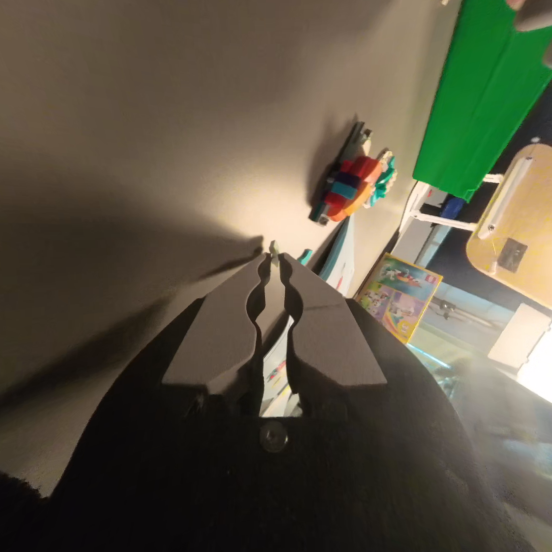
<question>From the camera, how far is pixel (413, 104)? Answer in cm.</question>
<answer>25.9 centimetres</answer>
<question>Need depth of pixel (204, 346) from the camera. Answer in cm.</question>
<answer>7.6 centimetres</answer>
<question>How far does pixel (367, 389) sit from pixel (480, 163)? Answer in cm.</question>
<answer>43.6 centimetres</answer>
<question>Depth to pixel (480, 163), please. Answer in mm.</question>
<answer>340 millimetres</answer>
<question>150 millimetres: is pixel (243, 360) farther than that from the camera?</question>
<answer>no</answer>
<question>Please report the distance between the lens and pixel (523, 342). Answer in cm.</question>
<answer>64.0 centimetres</answer>
